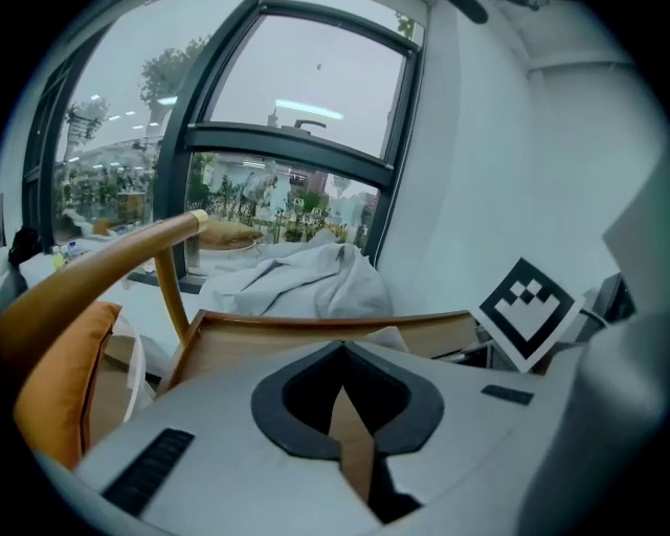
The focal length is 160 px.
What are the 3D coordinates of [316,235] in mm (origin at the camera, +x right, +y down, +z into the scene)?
(-99, -143, 727)

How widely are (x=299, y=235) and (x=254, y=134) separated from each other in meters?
0.45

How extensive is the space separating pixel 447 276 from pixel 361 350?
50.1cm

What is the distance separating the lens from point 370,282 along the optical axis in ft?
1.55

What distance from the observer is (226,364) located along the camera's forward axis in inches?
5.22

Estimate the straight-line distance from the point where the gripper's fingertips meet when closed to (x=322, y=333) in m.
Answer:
0.12

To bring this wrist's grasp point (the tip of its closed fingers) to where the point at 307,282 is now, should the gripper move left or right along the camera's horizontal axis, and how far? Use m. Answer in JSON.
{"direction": "left", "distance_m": 0.108}

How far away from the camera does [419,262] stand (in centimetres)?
51.8

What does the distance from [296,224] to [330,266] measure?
0.28 metres

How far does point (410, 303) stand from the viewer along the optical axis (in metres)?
0.55

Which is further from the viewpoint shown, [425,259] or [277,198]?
[277,198]

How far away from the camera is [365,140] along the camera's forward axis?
55.7cm

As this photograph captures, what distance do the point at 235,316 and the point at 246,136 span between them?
2.004ft

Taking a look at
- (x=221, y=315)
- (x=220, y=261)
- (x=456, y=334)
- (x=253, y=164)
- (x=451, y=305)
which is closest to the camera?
(x=221, y=315)

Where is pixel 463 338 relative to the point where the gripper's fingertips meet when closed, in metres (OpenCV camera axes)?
(0.257, 0.102, 0.154)

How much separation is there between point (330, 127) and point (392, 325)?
0.71 m

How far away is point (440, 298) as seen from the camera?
0.47 meters

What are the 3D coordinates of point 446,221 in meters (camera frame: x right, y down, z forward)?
(0.352, -0.143, 0.444)

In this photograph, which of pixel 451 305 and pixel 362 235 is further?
pixel 362 235

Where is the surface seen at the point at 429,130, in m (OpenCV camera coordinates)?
(0.343, -0.507, 0.432)

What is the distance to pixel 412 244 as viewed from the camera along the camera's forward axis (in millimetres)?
538

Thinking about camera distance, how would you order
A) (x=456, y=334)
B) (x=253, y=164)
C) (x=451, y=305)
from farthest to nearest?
(x=253, y=164) → (x=451, y=305) → (x=456, y=334)

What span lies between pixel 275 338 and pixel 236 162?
68.3 cm

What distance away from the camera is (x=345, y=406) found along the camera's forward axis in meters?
0.13

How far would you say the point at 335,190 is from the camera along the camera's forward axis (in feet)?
2.14

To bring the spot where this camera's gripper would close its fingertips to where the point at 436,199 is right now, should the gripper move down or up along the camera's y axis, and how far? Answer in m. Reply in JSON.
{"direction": "up", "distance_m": 0.275}

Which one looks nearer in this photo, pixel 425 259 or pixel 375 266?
pixel 425 259
